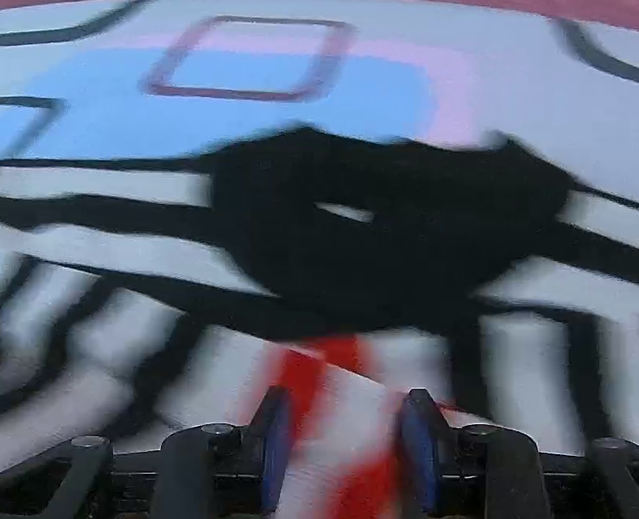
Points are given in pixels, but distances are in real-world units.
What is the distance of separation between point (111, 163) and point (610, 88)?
0.906ft

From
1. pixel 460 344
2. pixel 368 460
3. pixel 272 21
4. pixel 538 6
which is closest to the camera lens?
pixel 368 460

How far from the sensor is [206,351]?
0.170 m

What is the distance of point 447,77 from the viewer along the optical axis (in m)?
0.309

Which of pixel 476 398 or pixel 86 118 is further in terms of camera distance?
pixel 86 118

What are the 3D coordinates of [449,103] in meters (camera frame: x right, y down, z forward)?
(0.066, -0.080, 0.290)

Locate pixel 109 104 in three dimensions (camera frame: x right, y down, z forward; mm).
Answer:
(-118, -86, 306)

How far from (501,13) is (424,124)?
17.1 cm

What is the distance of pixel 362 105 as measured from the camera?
0.955ft

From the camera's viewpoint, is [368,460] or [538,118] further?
[538,118]

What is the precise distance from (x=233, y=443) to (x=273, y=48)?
0.292 metres

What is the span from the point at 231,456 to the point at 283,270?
0.371ft

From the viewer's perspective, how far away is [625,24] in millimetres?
935

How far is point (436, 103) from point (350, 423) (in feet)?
0.633

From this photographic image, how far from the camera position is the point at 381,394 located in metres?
0.158

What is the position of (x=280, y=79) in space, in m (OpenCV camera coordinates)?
(-0.022, -0.099, 0.313)

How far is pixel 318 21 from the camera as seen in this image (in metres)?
0.369

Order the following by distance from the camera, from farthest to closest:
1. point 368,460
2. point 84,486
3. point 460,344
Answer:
1. point 460,344
2. point 368,460
3. point 84,486

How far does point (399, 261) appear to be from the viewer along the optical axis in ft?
0.675

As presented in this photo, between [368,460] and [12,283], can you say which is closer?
[368,460]

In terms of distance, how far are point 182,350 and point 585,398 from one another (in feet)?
0.398

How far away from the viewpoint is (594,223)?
0.704 feet

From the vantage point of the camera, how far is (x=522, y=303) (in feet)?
0.617
